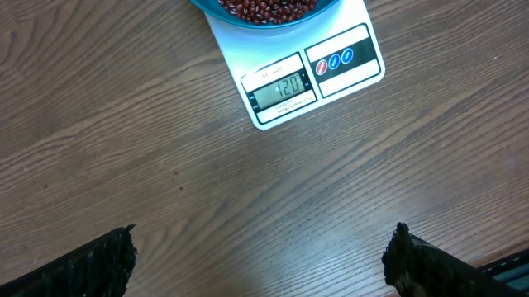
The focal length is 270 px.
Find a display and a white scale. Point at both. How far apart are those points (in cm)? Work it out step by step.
Display: pixel (285, 87), depth ≈ 28.9 cm
White scale: pixel (300, 64), depth ≈ 28.2 cm
Gap in the image plane ≈ 2.7 cm
Depth gap = 28.9 - 28.2 = 0.7 cm
Distance = √(gap in the image plane² + depth gap²) = √(2.7² + 0.7²) = 2.8 cm
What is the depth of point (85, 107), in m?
0.32
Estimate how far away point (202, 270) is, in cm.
33.6
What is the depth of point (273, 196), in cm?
32.1
